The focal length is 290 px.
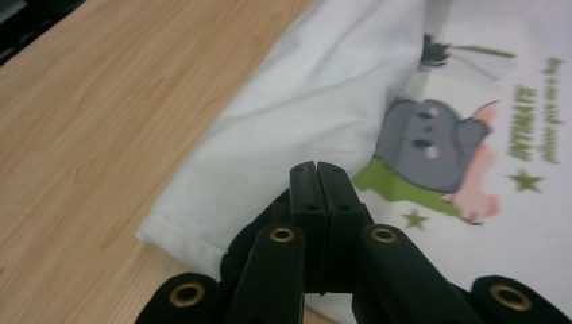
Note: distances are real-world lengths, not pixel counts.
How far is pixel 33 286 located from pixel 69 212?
0.047 metres

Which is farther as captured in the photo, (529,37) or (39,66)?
(39,66)

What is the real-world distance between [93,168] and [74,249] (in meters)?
0.061

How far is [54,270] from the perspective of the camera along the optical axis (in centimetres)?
17.7

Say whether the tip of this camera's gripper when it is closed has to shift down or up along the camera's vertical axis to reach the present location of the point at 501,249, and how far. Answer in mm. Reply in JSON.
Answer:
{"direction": "down", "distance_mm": 38}

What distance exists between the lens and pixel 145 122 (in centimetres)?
23.6

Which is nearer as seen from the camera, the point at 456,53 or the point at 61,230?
the point at 61,230

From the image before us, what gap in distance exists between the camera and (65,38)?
1.052 feet

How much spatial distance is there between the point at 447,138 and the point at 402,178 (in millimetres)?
45

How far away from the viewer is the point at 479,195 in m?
0.168

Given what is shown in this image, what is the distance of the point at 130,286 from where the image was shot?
0.166m

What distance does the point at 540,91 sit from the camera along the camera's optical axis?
0.203 meters

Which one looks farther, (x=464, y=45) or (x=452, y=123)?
(x=464, y=45)

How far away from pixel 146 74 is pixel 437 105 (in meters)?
0.247

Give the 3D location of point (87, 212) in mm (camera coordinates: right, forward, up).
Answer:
(-134, 196, -34)

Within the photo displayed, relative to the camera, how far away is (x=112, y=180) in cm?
20.8

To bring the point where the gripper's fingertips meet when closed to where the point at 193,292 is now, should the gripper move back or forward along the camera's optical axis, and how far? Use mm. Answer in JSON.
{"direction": "back", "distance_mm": 57}

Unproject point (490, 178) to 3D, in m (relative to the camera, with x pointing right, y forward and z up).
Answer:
(0.121, 0.172, -0.010)

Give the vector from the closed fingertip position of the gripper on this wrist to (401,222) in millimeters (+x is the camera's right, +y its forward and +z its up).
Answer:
(55, 49, -26)

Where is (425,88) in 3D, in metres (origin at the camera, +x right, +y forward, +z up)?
(0.103, 0.214, 0.054)

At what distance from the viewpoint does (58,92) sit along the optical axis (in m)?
0.271

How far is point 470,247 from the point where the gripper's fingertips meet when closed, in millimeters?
103

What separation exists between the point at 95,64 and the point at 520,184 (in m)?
0.363

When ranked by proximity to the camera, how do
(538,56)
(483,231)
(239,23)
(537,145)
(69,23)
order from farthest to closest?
(69,23) → (239,23) → (538,56) → (537,145) → (483,231)

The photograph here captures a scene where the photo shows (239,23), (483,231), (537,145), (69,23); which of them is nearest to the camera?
(483,231)

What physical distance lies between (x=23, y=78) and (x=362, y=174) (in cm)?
34.0

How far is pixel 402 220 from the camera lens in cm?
16.3
